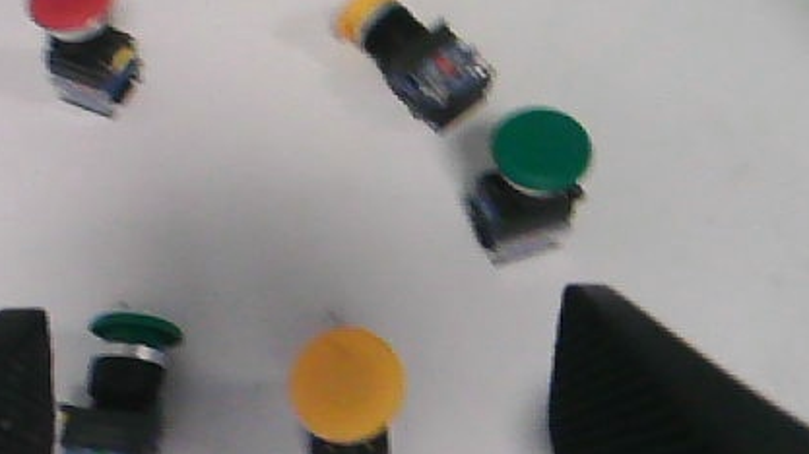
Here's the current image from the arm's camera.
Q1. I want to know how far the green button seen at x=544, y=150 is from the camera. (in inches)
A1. ~14.3 in

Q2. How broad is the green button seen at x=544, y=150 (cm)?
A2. ~3.7 cm

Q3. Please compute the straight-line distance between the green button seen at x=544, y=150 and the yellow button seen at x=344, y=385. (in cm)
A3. ~12.0 cm

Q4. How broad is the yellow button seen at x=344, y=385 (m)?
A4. ~0.037 m

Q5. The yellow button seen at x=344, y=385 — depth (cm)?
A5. ~30.8 cm

